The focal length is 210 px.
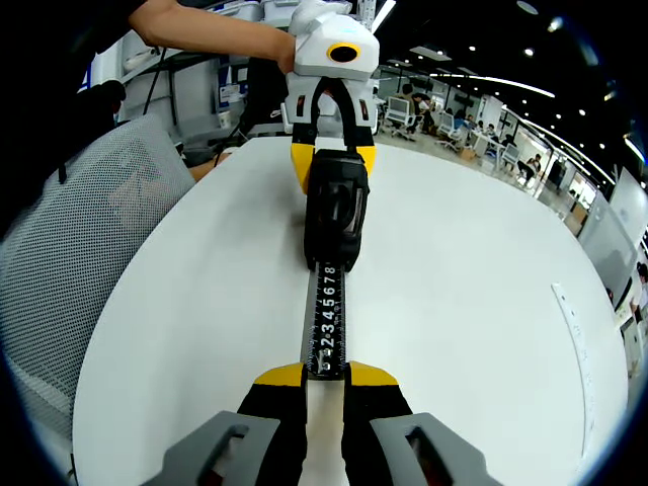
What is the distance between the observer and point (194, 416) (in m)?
0.09

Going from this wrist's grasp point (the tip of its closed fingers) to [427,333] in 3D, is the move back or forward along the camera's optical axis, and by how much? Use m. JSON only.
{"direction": "forward", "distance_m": 0.021}

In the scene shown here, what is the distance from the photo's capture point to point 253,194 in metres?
0.27

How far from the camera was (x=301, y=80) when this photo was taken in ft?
0.52

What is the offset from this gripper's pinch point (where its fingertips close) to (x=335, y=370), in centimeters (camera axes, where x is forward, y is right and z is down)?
(-1.3, 0.1, 0.3)

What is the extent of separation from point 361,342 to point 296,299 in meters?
0.06

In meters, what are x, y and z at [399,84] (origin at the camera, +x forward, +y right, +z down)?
(3.546, 1.677, -4.041)

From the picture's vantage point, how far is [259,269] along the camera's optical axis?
18.1 cm

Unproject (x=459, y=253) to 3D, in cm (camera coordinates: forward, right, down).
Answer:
(21.7, 15.4, -0.6)

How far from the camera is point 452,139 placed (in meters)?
3.51

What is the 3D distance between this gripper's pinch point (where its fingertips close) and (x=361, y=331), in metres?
0.03

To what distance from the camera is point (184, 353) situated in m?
0.12

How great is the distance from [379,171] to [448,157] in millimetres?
3678

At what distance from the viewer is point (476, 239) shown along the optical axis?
9.50 inches

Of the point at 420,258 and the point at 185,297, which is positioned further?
the point at 420,258

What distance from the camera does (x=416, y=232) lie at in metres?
0.23

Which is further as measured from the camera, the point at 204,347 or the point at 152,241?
the point at 152,241

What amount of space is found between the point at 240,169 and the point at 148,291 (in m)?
0.27

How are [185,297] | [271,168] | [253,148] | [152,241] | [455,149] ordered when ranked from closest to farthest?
1. [185,297]
2. [152,241]
3. [271,168]
4. [253,148]
5. [455,149]

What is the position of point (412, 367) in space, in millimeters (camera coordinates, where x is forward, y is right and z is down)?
(128, 60, 76)

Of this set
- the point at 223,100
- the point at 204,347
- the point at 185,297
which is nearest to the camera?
the point at 204,347

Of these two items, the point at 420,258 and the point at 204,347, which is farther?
the point at 420,258

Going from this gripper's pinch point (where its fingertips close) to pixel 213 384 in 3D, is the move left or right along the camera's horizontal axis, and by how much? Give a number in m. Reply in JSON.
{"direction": "left", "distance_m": 0.079}

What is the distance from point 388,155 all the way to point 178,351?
0.52m

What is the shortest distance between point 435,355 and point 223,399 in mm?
151

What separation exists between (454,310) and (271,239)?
186 millimetres

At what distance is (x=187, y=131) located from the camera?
1.08m
